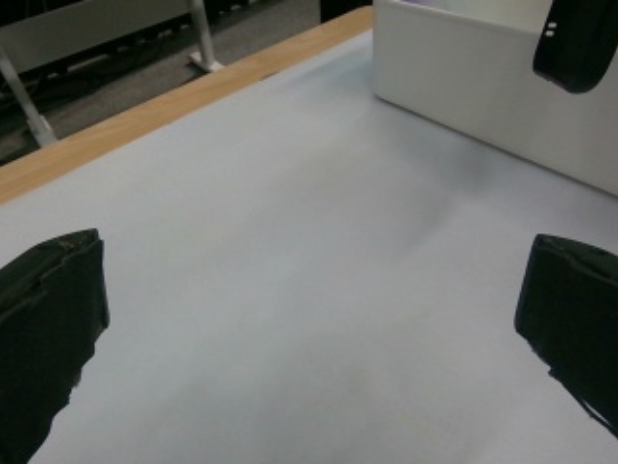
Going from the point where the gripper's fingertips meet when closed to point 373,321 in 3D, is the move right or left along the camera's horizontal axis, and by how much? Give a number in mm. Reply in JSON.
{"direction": "right", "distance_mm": 38}

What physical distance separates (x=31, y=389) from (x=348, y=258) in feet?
0.757

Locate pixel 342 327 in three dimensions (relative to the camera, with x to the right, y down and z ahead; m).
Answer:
(0.019, 0.056, 0.246)

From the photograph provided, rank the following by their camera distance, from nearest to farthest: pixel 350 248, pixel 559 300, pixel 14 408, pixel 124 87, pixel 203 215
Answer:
1. pixel 14 408
2. pixel 559 300
3. pixel 350 248
4. pixel 203 215
5. pixel 124 87

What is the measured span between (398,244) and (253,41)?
1986 millimetres

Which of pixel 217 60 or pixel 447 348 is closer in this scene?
pixel 447 348

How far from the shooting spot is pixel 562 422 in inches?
8.24

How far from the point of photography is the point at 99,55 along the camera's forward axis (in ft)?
6.307

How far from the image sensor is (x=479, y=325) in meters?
0.246

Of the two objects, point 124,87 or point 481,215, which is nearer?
point 481,215

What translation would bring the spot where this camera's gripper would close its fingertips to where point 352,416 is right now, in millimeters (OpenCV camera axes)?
(22, 85, 98)

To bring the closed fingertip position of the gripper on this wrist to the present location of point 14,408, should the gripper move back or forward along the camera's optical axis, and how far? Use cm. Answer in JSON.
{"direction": "back", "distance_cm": 5.6}

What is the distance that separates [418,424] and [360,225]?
0.137 m

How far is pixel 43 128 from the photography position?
4.865ft

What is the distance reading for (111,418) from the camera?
0.212m

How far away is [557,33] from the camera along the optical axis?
227mm

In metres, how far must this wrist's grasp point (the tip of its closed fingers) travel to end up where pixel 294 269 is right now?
0.164

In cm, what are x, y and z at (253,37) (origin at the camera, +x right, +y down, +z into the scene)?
(-27.4, -95.6, 204.7)

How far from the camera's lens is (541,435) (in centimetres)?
20.5

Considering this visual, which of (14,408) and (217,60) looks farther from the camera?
(217,60)

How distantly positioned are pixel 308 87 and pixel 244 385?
1.042ft

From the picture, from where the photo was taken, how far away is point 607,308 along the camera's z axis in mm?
74

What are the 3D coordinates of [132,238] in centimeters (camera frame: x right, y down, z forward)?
(-13.1, 0.5, 29.9)

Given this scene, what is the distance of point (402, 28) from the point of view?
0.345 metres

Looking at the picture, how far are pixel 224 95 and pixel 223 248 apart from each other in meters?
0.254

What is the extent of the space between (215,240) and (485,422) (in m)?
0.195

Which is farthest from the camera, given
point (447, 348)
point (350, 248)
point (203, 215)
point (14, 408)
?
point (203, 215)
